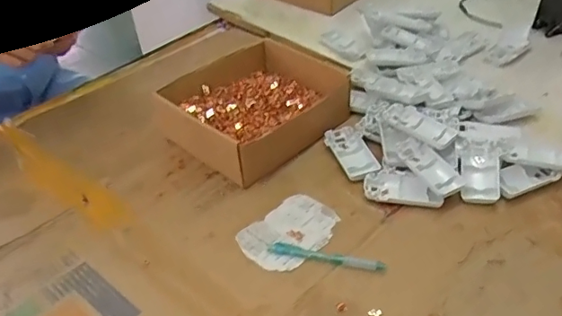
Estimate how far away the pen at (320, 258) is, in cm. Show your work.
Edge pixels: (269, 245), (385, 268)
Physical span across the view ≈ 13.1 cm
Apparent span = √((385 - 269)² + (268 - 245)²) = 118 px
Focal length ≈ 500 px
Distance = focal length · physical span / apparent span = 500 · 13.1 / 118 = 55.5 cm
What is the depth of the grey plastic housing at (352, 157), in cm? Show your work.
Edge pixels: (334, 129), (364, 178)
Physical span across the view ≈ 7.8 cm
Apparent span = √((364 - 334)² + (178 - 129)²) = 57 px
Distance = focal length · physical span / apparent span = 500 · 7.8 / 57 = 68.4 cm
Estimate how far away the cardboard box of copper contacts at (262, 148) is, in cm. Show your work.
Edge pixels: (184, 149), (328, 62)
Physical span across the view ≈ 23.8 cm
Apparent span = √((328 - 184)² + (149 - 62)²) = 168 px
Distance = focal length · physical span / apparent span = 500 · 23.8 / 168 = 70.8 cm
